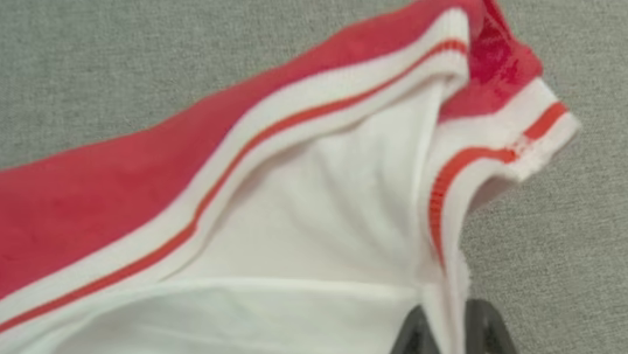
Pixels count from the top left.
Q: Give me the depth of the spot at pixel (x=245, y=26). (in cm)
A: Around 24.7 cm.
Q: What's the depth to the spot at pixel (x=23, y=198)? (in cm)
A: Maybe 19.6 cm.
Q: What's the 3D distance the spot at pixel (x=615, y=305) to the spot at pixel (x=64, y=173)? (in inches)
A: Around 7.4 in, point to point.
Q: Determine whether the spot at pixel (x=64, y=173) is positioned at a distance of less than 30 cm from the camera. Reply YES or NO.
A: YES.
